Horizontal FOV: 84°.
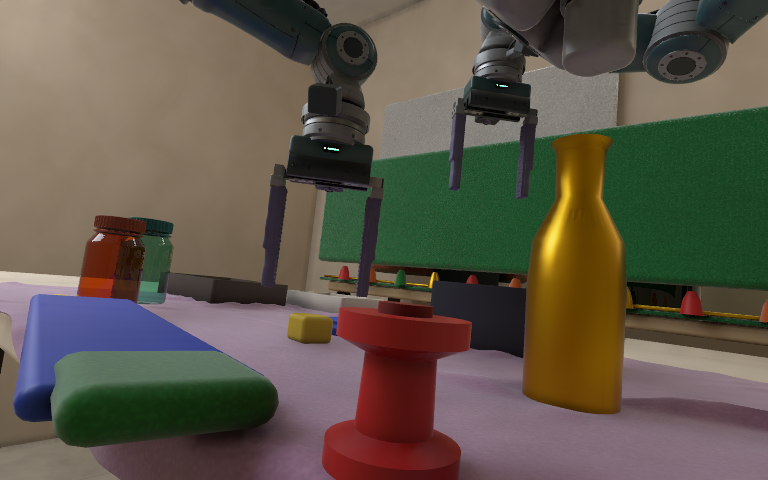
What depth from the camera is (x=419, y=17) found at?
2579mm

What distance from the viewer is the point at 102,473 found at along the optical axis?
156.6 cm

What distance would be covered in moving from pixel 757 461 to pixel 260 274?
256.2 cm

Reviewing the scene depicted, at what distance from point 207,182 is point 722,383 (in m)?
2.33

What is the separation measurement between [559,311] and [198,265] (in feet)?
7.55

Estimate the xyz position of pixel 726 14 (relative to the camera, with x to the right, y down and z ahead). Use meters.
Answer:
(0.355, -0.234, 0.446)

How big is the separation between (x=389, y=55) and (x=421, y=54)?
10.09 inches

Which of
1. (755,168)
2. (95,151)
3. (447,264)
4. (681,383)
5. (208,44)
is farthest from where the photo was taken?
(208,44)

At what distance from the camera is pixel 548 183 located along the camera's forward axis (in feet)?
4.11

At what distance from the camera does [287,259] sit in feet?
8.99

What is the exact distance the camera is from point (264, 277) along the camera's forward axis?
0.41m

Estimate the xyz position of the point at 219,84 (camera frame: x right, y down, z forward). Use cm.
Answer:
(-90.4, -85.4, 236.6)

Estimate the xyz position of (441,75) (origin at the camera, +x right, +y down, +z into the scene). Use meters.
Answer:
(0.322, -0.921, 2.410)

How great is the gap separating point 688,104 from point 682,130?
30.00 inches

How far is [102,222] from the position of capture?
0.53 meters

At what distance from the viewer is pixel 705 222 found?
3.299 feet

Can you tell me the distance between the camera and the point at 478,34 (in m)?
2.29

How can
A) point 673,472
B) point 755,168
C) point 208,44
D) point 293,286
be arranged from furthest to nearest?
point 293,286 → point 208,44 → point 755,168 → point 673,472

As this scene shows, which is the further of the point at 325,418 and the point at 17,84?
the point at 17,84

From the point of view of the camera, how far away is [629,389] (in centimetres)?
34.7

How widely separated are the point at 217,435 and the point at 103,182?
2165 millimetres

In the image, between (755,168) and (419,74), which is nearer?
(755,168)

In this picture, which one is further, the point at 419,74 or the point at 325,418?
the point at 419,74
